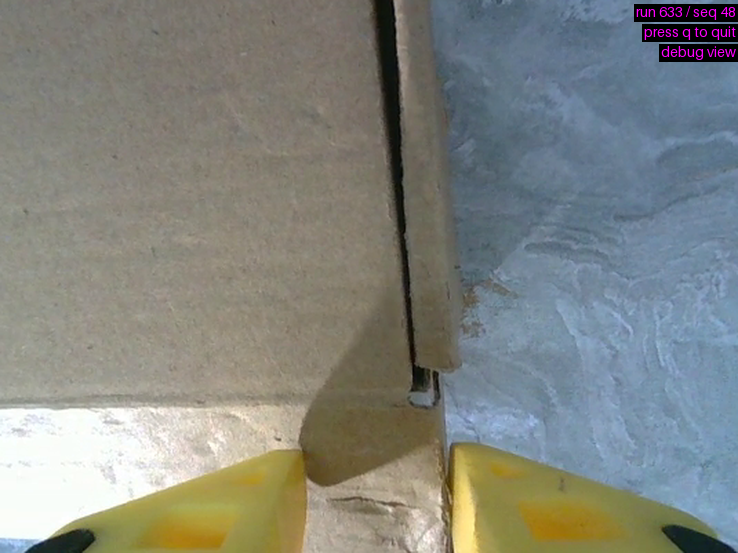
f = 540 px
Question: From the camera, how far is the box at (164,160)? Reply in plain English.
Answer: I'd estimate 8.4 centimetres.

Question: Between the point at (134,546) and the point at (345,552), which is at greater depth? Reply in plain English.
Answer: I'd go with the point at (345,552).

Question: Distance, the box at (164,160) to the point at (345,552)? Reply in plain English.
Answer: It's about 7.6 centimetres.

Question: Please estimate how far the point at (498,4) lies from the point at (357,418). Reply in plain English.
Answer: That's roughly 8.5 centimetres.

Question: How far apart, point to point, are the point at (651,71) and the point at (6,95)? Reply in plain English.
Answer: Just about 11.8 centimetres.

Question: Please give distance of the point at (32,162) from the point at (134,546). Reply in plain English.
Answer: Close to 6.5 centimetres.

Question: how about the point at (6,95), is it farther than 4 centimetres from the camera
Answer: Yes

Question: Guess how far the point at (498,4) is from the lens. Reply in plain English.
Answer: The depth is 10.7 centimetres.

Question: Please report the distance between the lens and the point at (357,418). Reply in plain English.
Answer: Roughly 8.7 centimetres.

